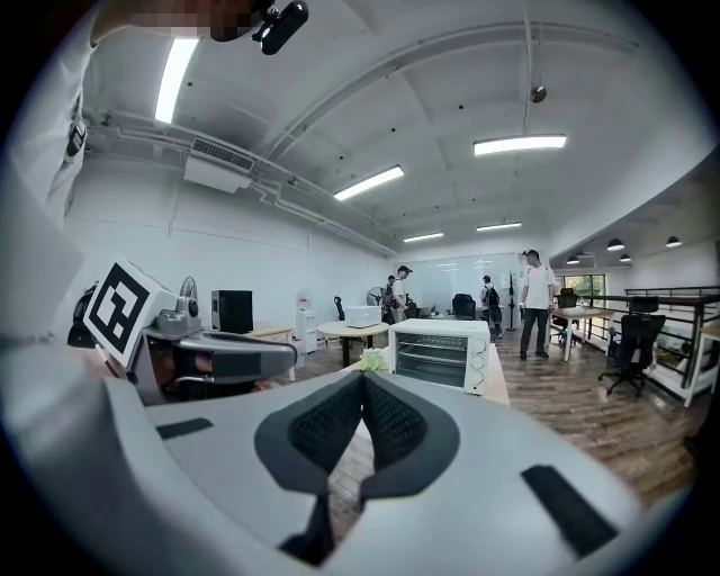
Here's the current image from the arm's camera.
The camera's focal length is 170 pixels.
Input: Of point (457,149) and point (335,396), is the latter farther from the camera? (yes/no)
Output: no
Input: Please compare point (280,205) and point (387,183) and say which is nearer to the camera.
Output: point (280,205)
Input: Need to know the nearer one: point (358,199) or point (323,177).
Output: point (323,177)
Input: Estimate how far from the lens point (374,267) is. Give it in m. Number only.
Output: 5.72
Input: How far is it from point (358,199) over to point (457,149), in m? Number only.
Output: 2.69
